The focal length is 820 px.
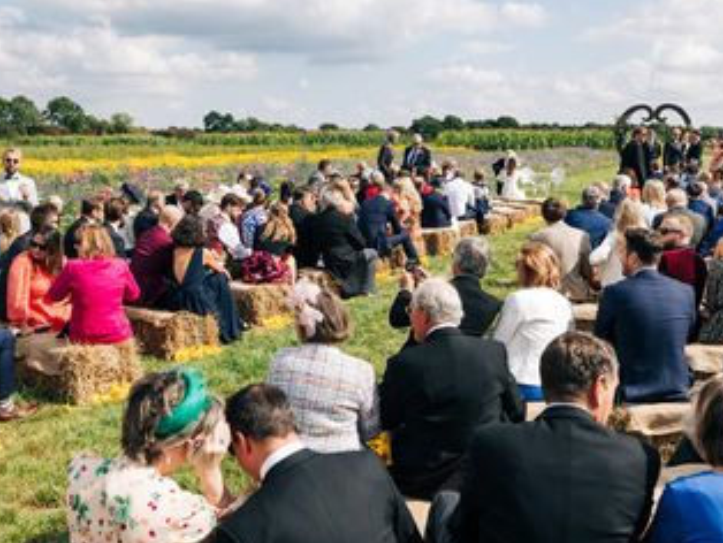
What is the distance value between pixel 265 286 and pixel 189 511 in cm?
838

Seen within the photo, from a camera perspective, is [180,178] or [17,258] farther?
[180,178]

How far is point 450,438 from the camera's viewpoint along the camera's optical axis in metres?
4.80

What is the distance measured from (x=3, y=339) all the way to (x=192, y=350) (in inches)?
101

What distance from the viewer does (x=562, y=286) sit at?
1037 cm

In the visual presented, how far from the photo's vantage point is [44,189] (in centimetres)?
2397

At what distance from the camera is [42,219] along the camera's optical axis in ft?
30.3

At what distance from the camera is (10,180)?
1182cm

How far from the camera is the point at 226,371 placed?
30.0 feet

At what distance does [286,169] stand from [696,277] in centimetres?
2592

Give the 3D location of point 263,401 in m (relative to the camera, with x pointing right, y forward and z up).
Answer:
(-0.37, 3.07, -0.49)

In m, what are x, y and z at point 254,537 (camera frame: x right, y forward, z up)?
(-0.36, 2.71, -0.90)

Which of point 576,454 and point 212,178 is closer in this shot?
point 576,454

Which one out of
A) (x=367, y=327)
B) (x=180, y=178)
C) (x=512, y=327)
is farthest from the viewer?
(x=180, y=178)

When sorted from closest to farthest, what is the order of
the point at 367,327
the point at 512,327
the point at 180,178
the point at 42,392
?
1. the point at 512,327
2. the point at 42,392
3. the point at 367,327
4. the point at 180,178

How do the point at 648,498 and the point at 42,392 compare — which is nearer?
the point at 648,498

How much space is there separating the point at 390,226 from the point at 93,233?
6915mm

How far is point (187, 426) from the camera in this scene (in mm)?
3215

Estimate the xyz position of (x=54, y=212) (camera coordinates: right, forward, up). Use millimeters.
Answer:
(-3518, 9285, 663)

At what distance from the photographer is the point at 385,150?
2066 centimetres

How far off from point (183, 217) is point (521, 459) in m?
8.31

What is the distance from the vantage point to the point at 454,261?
711cm

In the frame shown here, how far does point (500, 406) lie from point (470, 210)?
1568 centimetres
